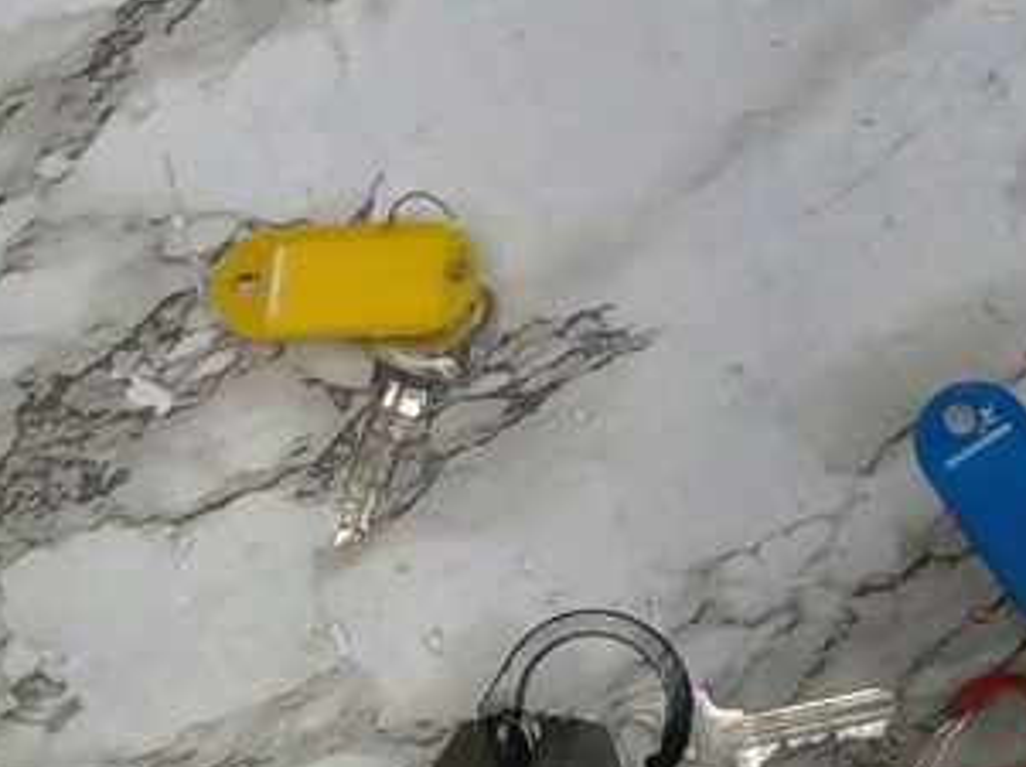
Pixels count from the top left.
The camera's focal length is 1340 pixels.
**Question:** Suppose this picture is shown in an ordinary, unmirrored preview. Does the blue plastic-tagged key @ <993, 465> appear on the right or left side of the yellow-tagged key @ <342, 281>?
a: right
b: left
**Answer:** a

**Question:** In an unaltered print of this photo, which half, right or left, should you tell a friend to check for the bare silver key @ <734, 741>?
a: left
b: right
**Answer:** b

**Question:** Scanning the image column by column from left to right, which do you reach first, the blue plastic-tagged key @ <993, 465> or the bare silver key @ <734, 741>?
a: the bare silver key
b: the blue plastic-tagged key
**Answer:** a

